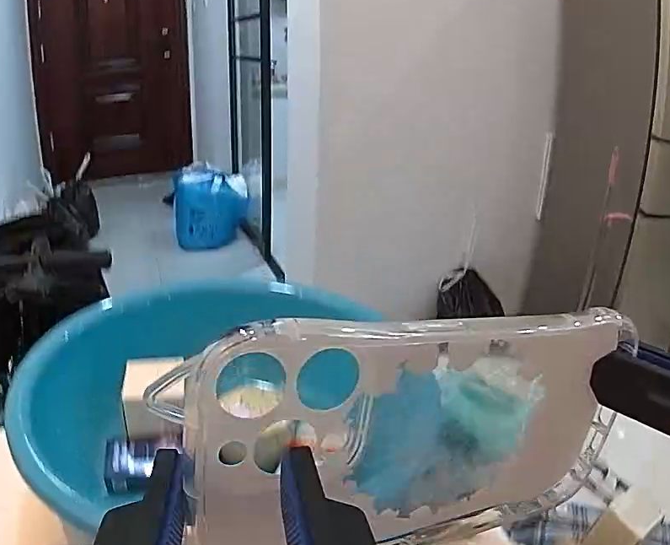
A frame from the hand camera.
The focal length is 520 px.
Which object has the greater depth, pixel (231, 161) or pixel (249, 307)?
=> Pixel (231, 161).
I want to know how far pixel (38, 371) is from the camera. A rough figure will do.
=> 0.4 metres.
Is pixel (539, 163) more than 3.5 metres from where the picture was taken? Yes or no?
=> No.
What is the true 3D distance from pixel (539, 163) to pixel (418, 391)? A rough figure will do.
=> 1.9 metres.
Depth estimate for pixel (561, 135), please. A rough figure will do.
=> 1.7 metres.
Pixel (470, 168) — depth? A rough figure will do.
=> 1.7 metres.
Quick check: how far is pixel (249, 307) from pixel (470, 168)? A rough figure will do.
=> 1.4 metres.
